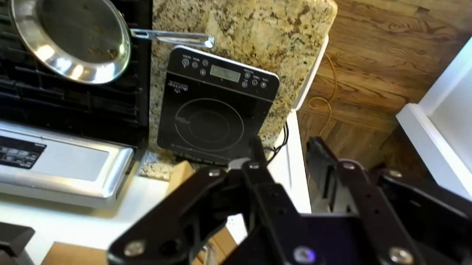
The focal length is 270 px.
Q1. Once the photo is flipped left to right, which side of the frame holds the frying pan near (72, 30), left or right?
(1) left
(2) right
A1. 2

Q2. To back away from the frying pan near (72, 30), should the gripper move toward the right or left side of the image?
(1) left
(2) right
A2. 2

